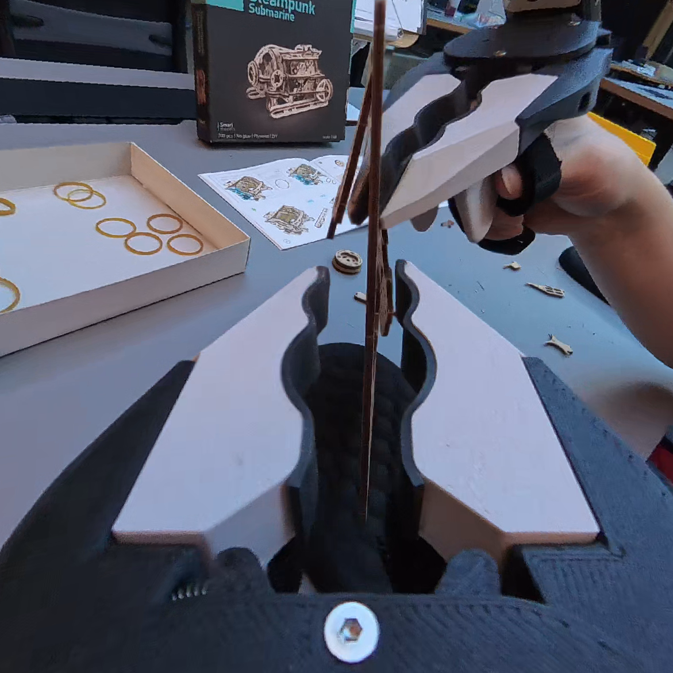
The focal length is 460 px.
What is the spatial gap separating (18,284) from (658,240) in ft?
1.35

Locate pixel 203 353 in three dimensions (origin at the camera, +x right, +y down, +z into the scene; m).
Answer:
(-0.027, 0.003, 0.099)

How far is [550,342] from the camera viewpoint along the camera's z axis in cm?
41.7

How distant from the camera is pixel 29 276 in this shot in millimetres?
319

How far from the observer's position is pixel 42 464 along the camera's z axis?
23.6cm

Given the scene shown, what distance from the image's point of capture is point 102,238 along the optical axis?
0.36 meters

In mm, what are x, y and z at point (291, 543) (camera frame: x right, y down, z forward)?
(-20, 98, 230)

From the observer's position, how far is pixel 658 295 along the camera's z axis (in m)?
0.31

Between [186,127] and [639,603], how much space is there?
60.8 centimetres

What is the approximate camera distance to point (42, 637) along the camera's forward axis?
0.06 meters

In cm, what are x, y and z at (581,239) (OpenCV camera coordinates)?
(16.2, -6.5, 29.1)

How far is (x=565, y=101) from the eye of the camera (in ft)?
0.56

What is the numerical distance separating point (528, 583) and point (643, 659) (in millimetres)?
13

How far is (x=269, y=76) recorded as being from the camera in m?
0.52

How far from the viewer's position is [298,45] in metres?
0.52
